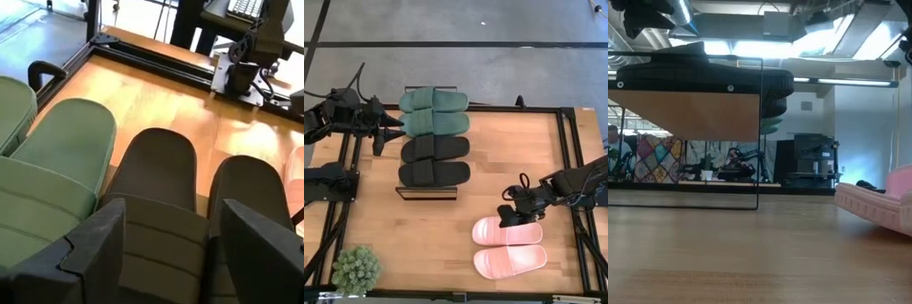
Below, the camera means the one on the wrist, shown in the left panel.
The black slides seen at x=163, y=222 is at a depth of 21.6 centimeters.
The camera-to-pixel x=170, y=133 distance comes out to 32.3 centimeters.
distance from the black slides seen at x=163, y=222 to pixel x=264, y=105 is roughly 60.2 centimeters
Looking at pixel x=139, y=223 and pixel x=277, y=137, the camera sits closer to pixel x=139, y=223.
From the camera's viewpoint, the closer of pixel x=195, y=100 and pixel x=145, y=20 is pixel x=195, y=100.
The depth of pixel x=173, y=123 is 64.1 centimeters.
